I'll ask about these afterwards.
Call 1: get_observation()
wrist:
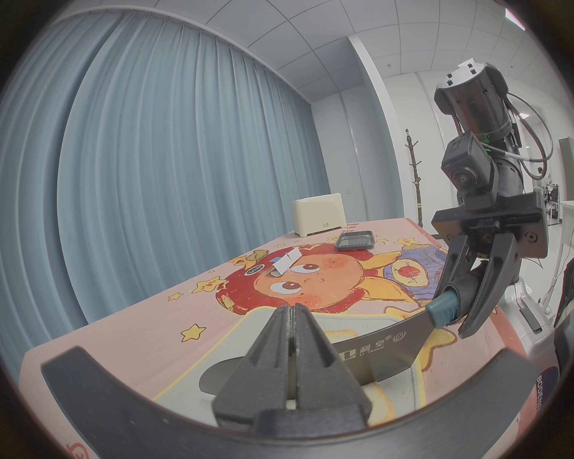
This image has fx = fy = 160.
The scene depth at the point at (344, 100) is 7.2 feet.
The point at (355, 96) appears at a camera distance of 6.7 feet.
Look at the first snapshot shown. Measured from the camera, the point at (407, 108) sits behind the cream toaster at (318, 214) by 3.2 feet.
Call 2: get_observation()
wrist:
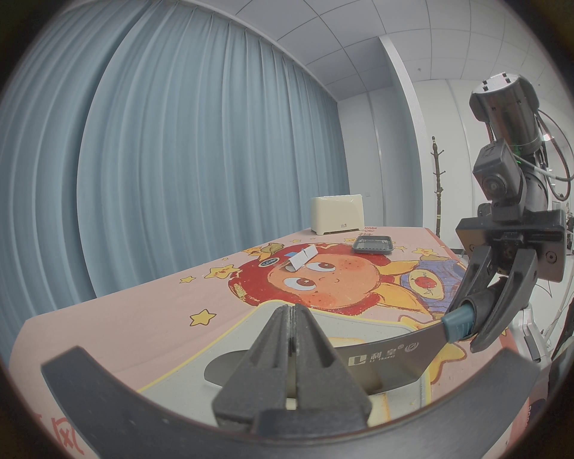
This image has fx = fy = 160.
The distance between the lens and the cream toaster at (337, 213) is 2.1 feet.
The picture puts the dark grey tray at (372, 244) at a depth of 1.3 feet.
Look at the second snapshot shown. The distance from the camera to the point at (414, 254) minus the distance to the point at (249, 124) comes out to -2.4 feet.
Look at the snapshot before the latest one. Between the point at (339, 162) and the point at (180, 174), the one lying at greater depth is the point at (339, 162).
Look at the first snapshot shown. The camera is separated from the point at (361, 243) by 1.3 feet.
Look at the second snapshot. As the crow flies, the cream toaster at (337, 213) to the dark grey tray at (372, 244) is 0.8 feet.
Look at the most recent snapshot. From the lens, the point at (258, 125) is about 3.6 feet away.
